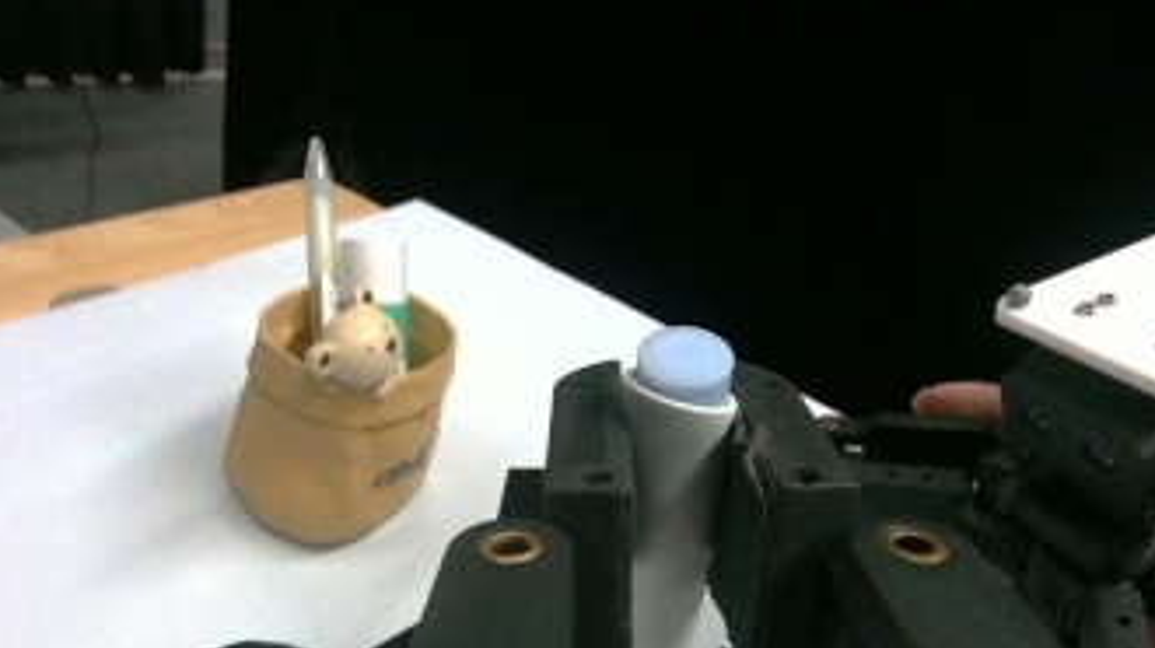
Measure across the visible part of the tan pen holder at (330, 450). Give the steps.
True span ≈ 7.2 cm
Edges: (244, 390), (434, 439)
Apparent span = √((434 - 244)² + (439 - 390)²) = 196 px
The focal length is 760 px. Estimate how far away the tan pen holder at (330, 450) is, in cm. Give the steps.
Distance from the camera = focal length × true span / apparent span = 760 × 7.2 / 196 = 27.9 cm
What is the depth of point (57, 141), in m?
1.752
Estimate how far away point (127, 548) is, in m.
0.270
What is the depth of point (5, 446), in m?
0.290
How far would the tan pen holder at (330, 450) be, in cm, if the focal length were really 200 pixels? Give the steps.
Distance from the camera = focal length × true span / apparent span = 200 × 7.2 / 196 = 7.3 cm
